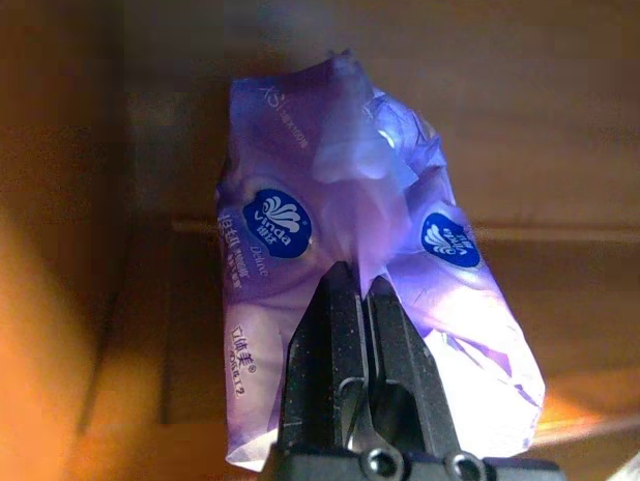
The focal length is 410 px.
Q1. Along the optical axis, what's the offset from pixel (478, 436) to pixel (249, 163)? No need to be exact.
A1. 3 cm.

Q2. Along the optical axis, what's the offset from pixel (352, 413) to pixel (375, 253)?
(a) 5 cm
(b) 7 cm
(c) 3 cm
(d) 10 cm
A2. c

Q3. Along the optical axis, what's the offset from pixel (338, 300) to pixel (257, 315)? No need to be exact.
A3. 2 cm.

